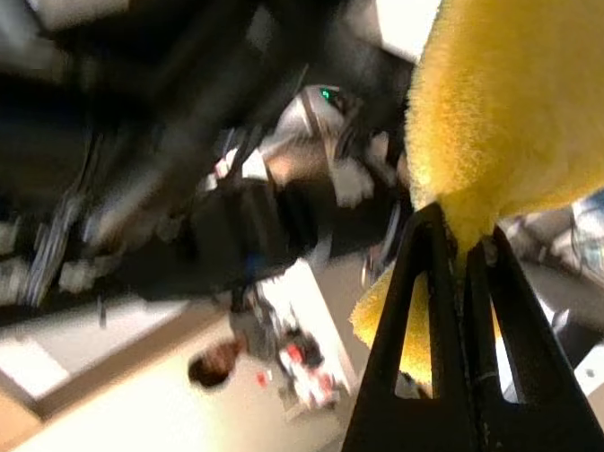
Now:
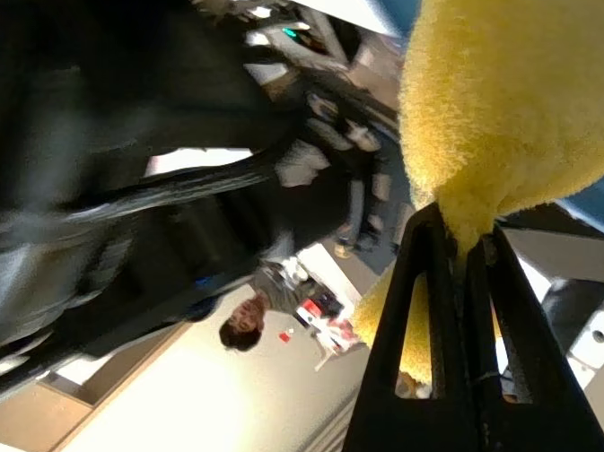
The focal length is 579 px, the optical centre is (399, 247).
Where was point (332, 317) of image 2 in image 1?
[313, 367]
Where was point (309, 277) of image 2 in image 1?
[297, 327]
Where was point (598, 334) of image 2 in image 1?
[589, 371]
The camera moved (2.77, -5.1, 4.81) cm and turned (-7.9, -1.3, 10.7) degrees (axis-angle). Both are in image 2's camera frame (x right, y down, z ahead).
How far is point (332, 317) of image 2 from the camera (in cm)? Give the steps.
Same point in image 1: (313, 367)
Lens distortion: small
With the camera's turn undone = (313, 367) rotated by (7.9, 1.3, -10.7) degrees = (344, 298)
Disparity in y = 298 - 317 = -19 px
Pixels from centre = 298 - 247 = 51 px
Depth = (focal length * move down - pixels from centre * move ahead) / disparity = (579 * (-5.1) - 51 * 4.81) / (-19) = (-2952.9 - 245.31) / (-19) = -3198.21 / (-19) = 168.3 cm
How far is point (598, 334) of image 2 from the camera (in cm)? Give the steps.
Same point in image 1: (589, 371)
Lens distortion: small
With the camera's turn undone = (589, 371) rotated by (7.9, 1.3, -10.7) degrees = (613, 252)
Disparity in y = 252 - 334 = -82 px
Pixels from centre = 252 - 247 = 5 px
Depth = (focal length * move down - pixels from centre * move ahead) / disparity = (579 * (-5.1) - 5 * 4.81) / (-82) = (-2952.9 - 24.05) / (-82) = -2976.95 / (-82) = 36.3 cm
